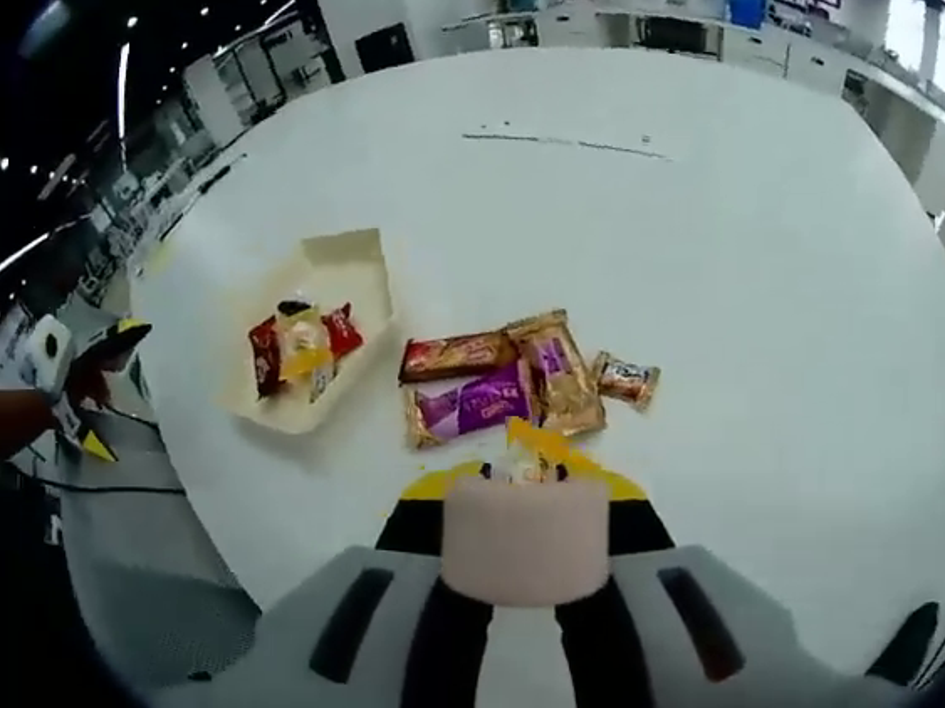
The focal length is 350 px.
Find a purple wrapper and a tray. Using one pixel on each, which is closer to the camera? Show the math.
Purple wrapper: at (482, 405), depth: about 20.7 cm
Tray: at (339, 267), depth: about 32.3 cm
Comparison: 20.7 < 32.3
Closer to the camera: purple wrapper
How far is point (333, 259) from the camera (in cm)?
32.6
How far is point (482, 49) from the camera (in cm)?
268.0
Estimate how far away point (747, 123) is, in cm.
40.6
